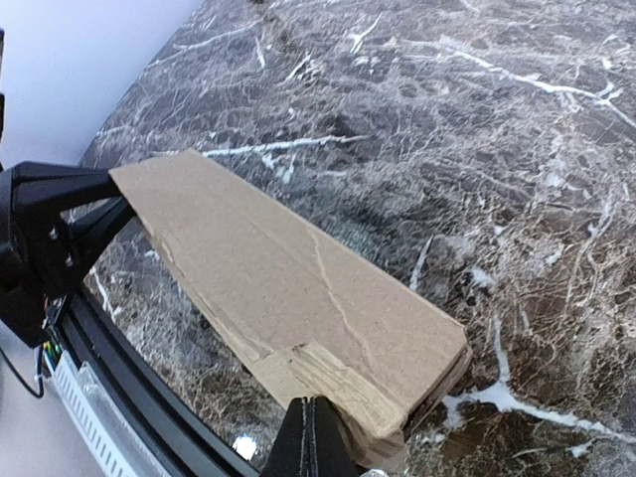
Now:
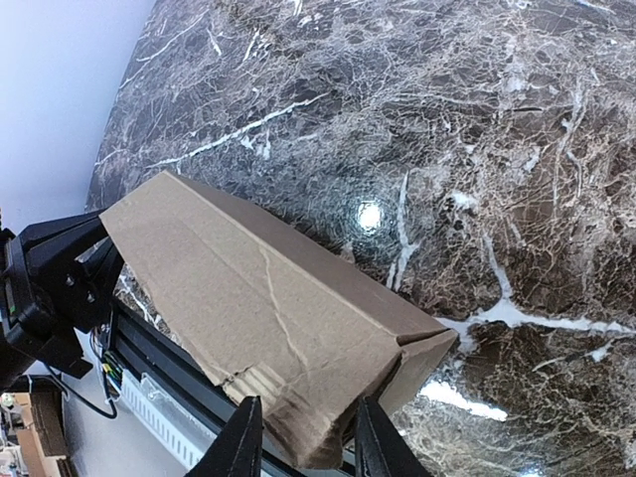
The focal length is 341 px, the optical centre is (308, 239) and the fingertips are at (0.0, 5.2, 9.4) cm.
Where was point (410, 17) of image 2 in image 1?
[468, 89]
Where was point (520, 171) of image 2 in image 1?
[541, 263]
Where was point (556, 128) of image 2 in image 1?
[583, 231]
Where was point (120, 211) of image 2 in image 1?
[136, 171]
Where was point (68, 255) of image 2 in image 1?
[61, 202]
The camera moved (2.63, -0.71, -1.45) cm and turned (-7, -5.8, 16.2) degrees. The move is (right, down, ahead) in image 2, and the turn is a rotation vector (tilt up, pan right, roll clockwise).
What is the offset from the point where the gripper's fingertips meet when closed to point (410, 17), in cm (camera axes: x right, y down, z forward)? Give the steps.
Same point in image 1: (468, 89)
Lens distortion: significant, but it mostly cancels in the depth
Without the rotation = (468, 89) rotated by (7, 5.8, -16.2) degrees = (464, -23)
Shift in x = 464 - 410 = 54 px
Pixels from centre = 464 - 308 = 156 px
Depth = (focal length · move right - pixels from centre · move ahead) / shift = (341 · 2.63 - 156 · (-1.45)) / 54 = (896.83 - (-226.2)) / 54 = 1123.03 / 54 = 20.8 cm
Right of the camera ≈ 7.5 cm
Down from the camera ≈ -16.5 cm
From the fingertips = (right, down, depth) - fingertips = (7.5, -16.5, 20.8) - (0.0, 5.2, 9.4) = (7.5, -21.7, 11.4) cm
Would the fingertips close on that exact spot? no
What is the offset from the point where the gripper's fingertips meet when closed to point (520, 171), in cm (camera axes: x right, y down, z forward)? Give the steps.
Same point in image 1: (541, 263)
Lens distortion: too large to triangulate
Estimated depth ≈ 15.9 cm
Right of the camera ≈ 11.5 cm
Down from the camera ≈ -3.7 cm
From the fingertips = (right, down, depth) - fingertips = (11.5, -3.7, 15.9) - (0.0, 5.2, 9.4) = (11.5, -8.9, 6.5) cm
Would the fingertips close on that exact spot? no
